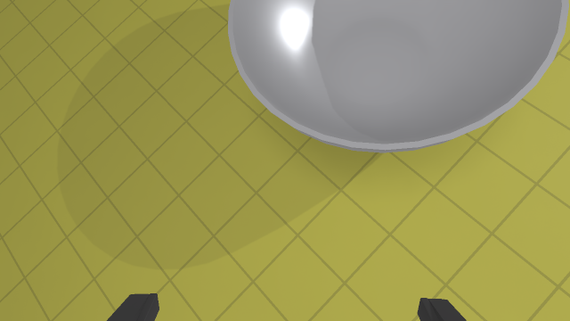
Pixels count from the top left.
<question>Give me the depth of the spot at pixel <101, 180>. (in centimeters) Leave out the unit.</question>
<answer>26.8</answer>
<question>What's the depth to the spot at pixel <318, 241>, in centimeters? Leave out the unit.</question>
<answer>22.3</answer>
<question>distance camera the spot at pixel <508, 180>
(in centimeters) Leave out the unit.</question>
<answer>21.2</answer>
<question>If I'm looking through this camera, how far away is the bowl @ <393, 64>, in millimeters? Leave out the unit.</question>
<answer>245</answer>
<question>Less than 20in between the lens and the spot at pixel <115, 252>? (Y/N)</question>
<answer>Y</answer>
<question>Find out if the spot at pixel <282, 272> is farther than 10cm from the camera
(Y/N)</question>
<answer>Y</answer>
